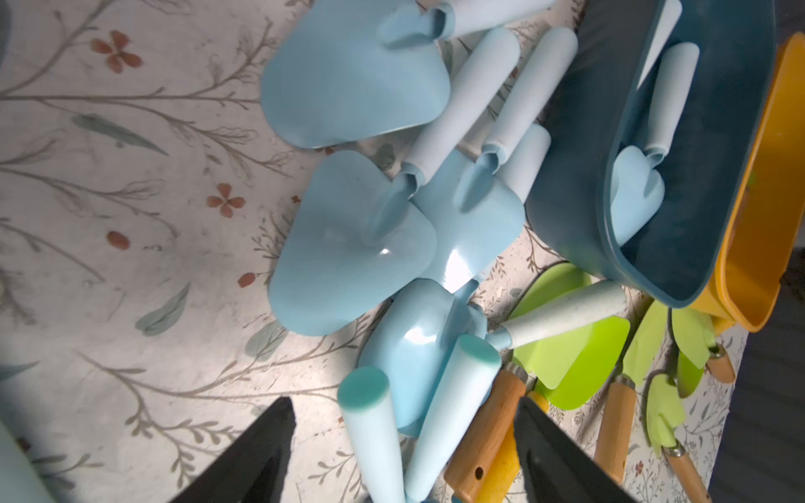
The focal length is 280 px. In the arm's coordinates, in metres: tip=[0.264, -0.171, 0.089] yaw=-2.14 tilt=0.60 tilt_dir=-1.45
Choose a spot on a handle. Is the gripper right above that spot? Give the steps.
Handle: at (621, 397)
Going straight down, the gripper lands at: (341, 333)
Gap right in the image: about 0.269 m
Gap up in the image: about -0.102 m
Image right, in the arm's axes = (cos(yaw), sin(yaw)) = (cos(-2.14), sin(-2.14)) = (-0.539, -0.842)
Image up, in the arm's axes = (-sin(yaw), cos(yaw)) = (0.842, -0.539)
Move = gap right * image right + gap up * image up = 0.269 * (-0.539, -0.842) + (-0.102) * (0.842, -0.539) = (-0.231, -0.172) m
Goal = tip + move = (0.264, -0.171) + (-0.231, -0.172) = (0.033, -0.343) m
Length of the move = sqrt((-0.231)^2 + (-0.172)^2) = 0.288 m
Lined up (within 0.02 m)? 0.288 >= 0.02, so no
